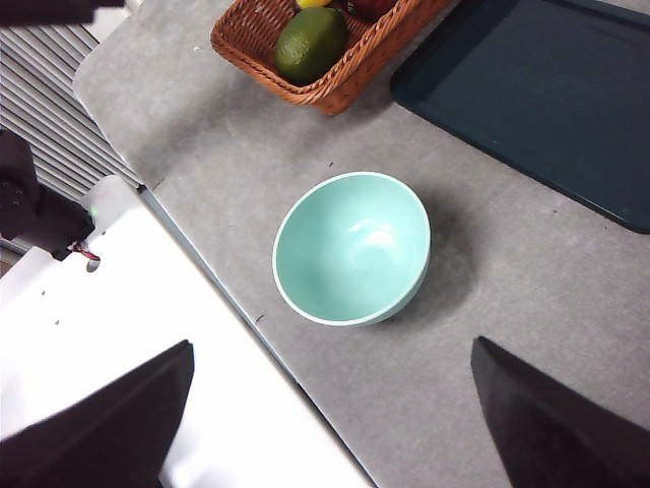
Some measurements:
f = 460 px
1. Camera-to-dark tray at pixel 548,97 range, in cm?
37.0 cm
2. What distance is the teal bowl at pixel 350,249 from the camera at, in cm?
37.9 cm
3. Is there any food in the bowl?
No, the bowl is empty.
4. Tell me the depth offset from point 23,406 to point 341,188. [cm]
-9.0 cm
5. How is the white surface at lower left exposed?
Very bright, overexposed
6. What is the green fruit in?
The green fruit is in a brown woven basket.
